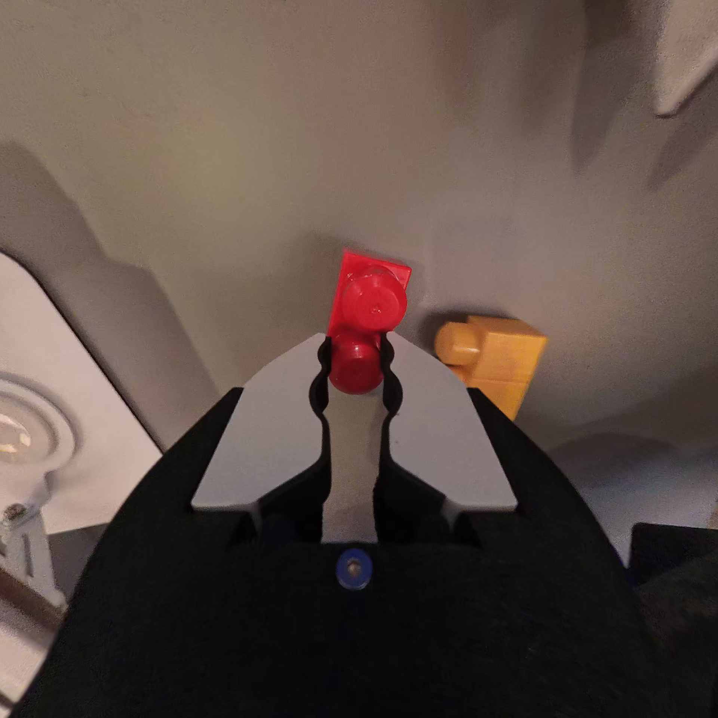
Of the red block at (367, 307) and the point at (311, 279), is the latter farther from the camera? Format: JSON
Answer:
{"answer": true}
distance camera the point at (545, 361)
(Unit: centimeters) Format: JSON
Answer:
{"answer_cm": 22.2}
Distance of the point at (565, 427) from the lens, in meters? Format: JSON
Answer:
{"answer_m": 0.252}
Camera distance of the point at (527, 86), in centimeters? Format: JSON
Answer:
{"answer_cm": 15.1}
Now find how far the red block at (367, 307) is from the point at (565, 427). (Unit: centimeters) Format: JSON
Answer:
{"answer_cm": 22.7}
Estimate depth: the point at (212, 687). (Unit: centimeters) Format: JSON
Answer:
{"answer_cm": 3.8}
